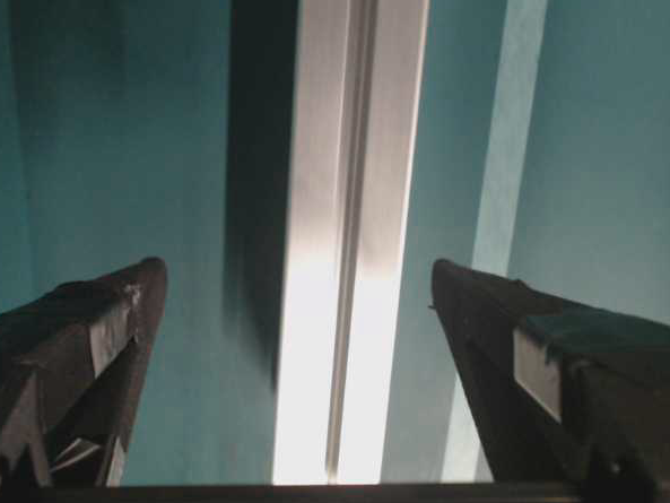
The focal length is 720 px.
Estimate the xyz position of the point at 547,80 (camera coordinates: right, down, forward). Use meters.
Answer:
(0.063, -0.051, 0.215)

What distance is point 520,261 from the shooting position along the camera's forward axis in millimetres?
230

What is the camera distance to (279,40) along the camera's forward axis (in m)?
0.202

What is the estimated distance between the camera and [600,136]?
0.219 meters

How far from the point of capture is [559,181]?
22.3cm

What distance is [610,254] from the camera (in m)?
0.228

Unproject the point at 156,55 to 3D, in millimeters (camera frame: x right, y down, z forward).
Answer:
(-51, -56, 202)

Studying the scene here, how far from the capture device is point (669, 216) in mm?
224

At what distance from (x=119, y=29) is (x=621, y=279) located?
171mm

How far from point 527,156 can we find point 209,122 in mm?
96

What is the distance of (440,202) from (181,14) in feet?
0.307

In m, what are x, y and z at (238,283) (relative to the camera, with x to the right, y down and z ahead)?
(-0.030, 0.010, 0.221)

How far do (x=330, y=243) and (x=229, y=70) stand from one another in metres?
0.068

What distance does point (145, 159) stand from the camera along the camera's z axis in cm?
21.0

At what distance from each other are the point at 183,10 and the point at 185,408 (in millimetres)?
124

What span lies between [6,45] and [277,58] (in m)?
0.078

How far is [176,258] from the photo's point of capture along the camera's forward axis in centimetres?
21.8

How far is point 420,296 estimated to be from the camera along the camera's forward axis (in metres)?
0.230
